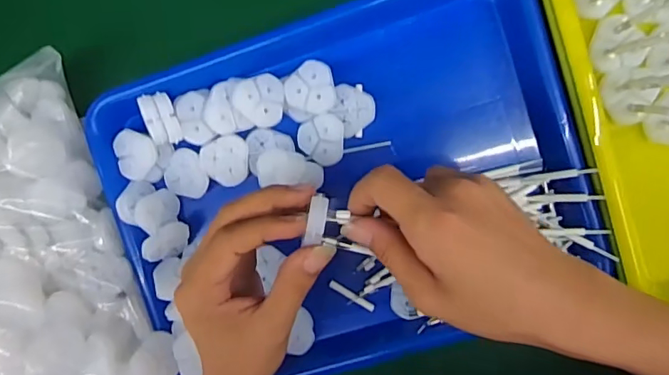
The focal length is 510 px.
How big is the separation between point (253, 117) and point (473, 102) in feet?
0.531

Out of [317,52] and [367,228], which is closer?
[367,228]

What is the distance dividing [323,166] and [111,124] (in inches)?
6.35

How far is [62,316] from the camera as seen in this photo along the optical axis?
0.365m

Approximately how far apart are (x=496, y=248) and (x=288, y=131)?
19.0 cm

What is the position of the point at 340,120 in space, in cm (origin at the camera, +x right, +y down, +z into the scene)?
(0.5, -4.8, 36.8)

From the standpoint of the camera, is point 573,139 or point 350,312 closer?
point 573,139

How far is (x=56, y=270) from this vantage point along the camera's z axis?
0.367 meters

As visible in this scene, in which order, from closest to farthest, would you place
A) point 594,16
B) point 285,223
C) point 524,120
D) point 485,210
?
point 485,210 → point 285,223 → point 594,16 → point 524,120

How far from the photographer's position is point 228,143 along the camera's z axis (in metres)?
0.376

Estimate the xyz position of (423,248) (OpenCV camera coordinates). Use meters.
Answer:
(0.044, 0.030, 0.250)

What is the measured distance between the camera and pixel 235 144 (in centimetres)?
37.7

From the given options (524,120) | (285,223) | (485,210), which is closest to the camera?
(485,210)

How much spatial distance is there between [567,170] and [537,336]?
0.138 m

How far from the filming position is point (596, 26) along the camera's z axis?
0.337 m

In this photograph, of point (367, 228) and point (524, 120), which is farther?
point (524, 120)

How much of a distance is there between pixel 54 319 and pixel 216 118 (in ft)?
0.600

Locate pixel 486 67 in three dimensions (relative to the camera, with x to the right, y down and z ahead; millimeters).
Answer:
(110, -87, 369)

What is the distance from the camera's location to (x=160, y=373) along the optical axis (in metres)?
0.371

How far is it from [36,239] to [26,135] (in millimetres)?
78

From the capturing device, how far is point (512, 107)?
0.369m

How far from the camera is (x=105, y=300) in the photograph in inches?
14.89

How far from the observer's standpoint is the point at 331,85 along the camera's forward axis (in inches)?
14.29
